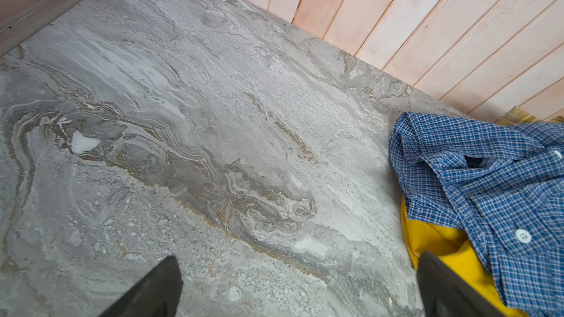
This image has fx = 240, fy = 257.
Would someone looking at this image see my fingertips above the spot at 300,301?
Yes.
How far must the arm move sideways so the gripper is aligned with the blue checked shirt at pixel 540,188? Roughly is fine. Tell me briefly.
Probably 27 cm to the right.
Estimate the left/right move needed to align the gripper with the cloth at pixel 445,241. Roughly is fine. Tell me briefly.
Estimate: 16 cm to the right.
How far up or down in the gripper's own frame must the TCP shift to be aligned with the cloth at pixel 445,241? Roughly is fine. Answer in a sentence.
You'd move 13 cm down.
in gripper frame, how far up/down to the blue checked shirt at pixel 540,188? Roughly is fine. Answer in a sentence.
The gripper should go 8 cm down.
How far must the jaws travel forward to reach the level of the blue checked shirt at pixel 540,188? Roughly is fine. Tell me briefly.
14 cm ahead.
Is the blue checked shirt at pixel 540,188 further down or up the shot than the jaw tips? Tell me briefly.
The blue checked shirt at pixel 540,188 is further up in the shot.
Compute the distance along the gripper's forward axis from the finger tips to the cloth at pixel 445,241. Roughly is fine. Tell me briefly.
Estimated 12 cm.
